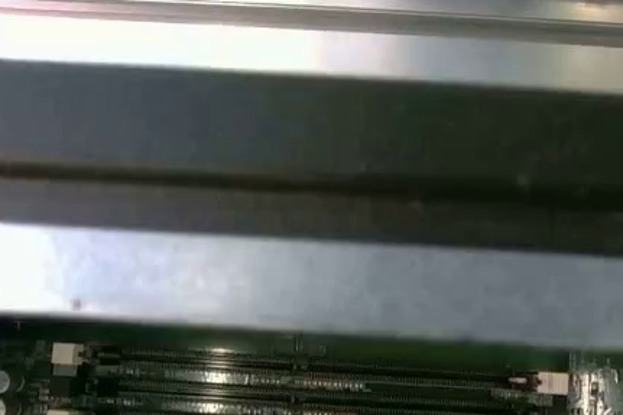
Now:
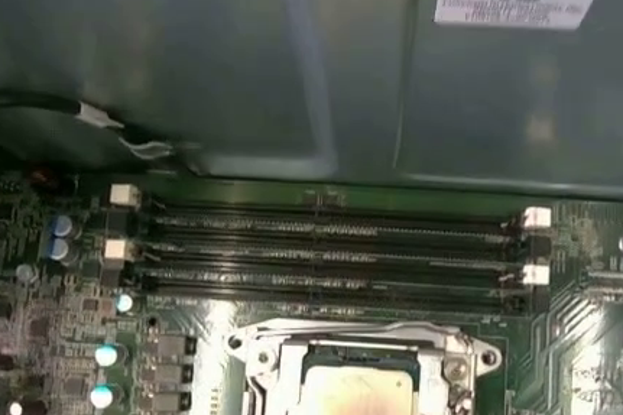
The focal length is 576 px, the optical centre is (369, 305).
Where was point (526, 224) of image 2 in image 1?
[539, 387]
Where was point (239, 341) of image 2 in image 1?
out of view
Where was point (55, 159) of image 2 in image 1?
out of view
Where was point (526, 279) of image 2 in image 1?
out of view
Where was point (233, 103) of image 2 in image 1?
hidden
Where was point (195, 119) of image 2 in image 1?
hidden
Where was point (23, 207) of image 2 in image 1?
out of view
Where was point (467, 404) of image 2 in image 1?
out of view
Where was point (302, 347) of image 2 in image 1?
out of view
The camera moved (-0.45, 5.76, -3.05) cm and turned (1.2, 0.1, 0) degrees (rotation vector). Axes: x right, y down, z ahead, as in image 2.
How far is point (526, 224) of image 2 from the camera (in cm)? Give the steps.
Same point in image 1: (539, 387)
Lens distortion: small
Corrected for the turn = (539, 387) rotated by (-1.2, -0.1, 0) degrees = (538, 399)
Parallax in y = 399 − 224 = 175 px
Pixels from centre = 399 − 305 = 94 px
Depth = (focal length × move down − pixels from centre × move ahead) ÷ parallax = (576 × 5.76 − 94 × (-3.05)) ÷ 175 = (3317.76 − (-286.7)) ÷ 175 = 3604.46 ÷ 175 = 20.6 cm
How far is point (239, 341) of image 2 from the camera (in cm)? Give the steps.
Same point in image 1: out of view, so can't triangulate
Depth by eye ≈ 21.4 cm
